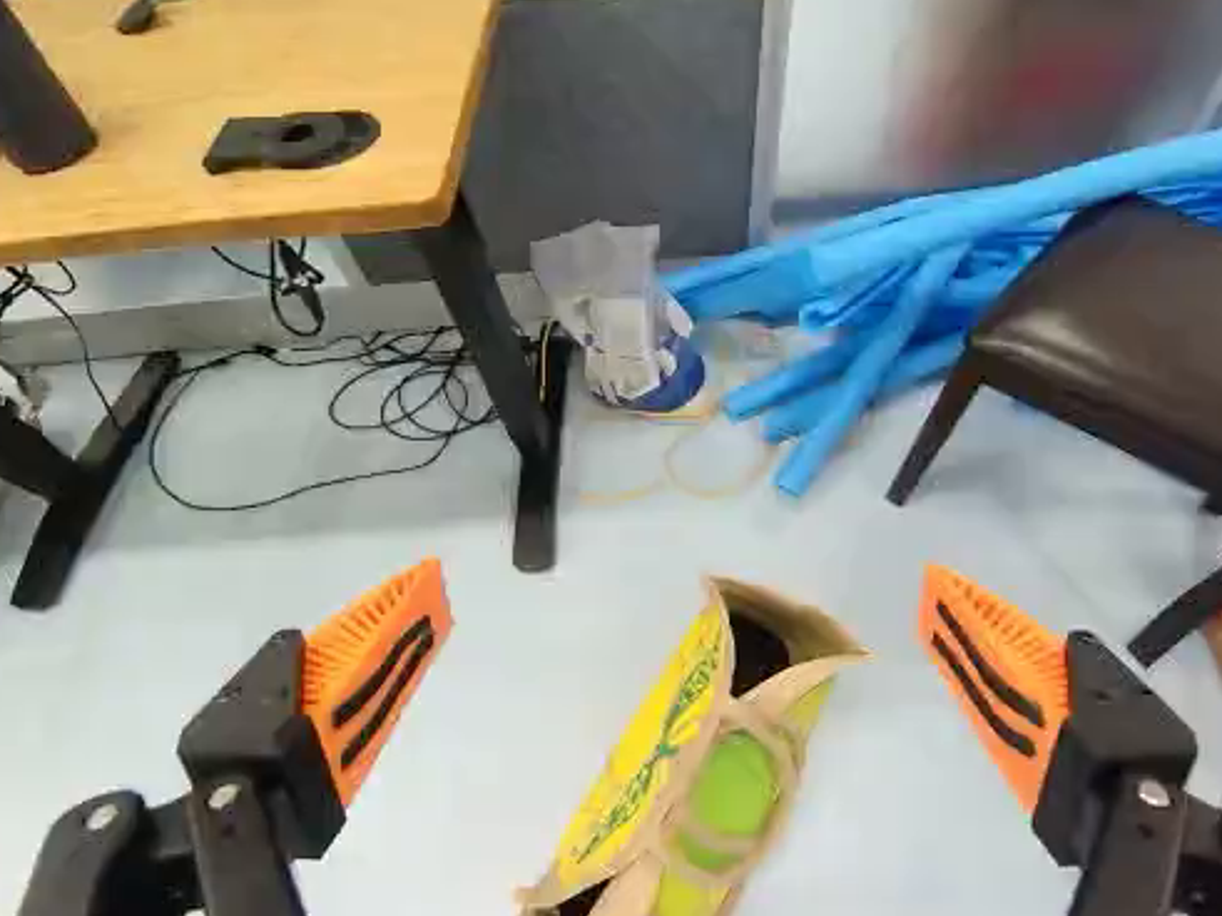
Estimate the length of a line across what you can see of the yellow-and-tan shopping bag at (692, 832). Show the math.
Real size ≈ 21.7 cm
Edge pixels: (596, 779), (750, 865)
Size in the image = √((750 - 596)² + (865 - 779)²) = 176 px
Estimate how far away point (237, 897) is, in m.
0.09
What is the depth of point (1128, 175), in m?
0.83
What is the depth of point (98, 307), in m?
1.25
